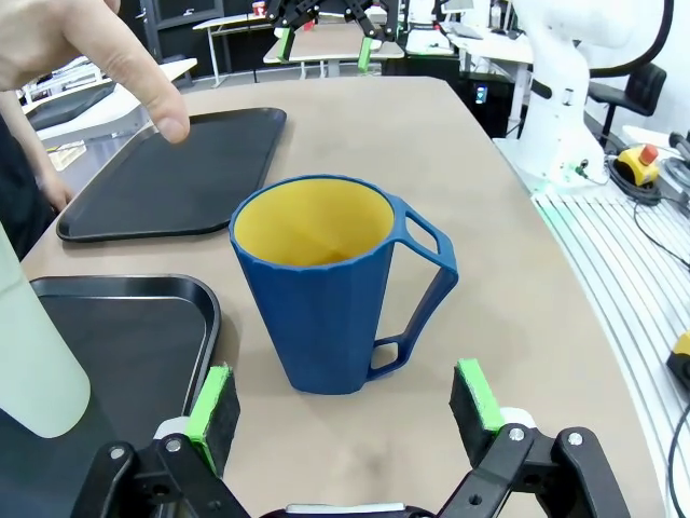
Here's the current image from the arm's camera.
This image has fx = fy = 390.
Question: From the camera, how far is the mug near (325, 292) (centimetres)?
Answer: 16.1

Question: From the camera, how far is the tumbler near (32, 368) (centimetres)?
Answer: 17.3

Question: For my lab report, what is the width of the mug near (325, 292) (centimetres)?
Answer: 9.9

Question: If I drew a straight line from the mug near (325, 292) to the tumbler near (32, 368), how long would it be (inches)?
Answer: 7.2

